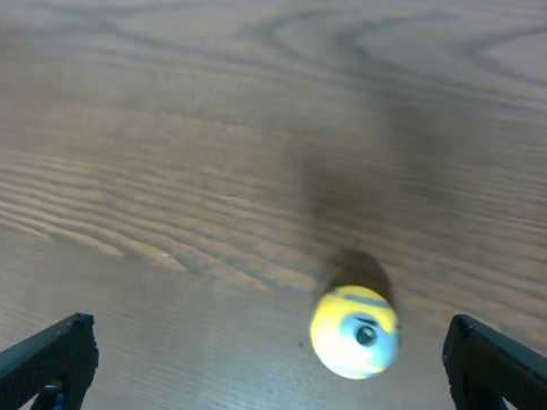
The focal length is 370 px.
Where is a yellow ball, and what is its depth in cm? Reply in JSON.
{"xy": [354, 324], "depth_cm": 22.3}
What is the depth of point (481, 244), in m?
0.280
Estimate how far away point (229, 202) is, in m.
0.323
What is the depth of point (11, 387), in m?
0.068
